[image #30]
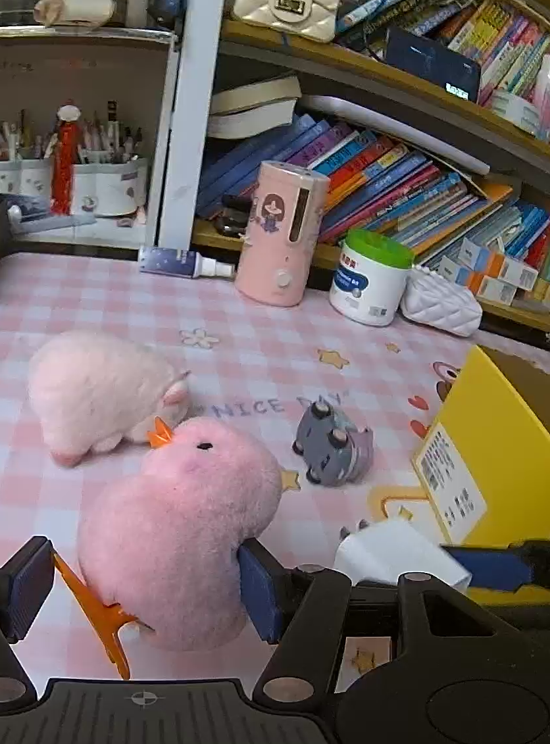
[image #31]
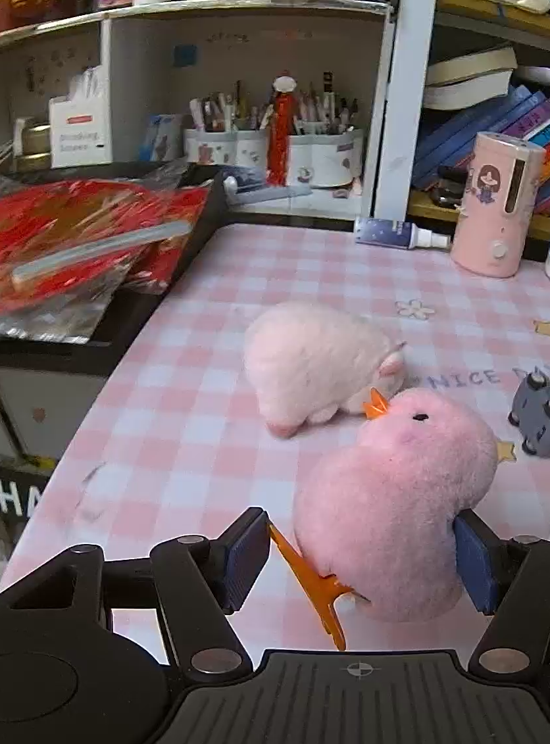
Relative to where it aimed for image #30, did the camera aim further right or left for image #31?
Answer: left
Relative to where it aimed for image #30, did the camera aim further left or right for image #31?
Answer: left
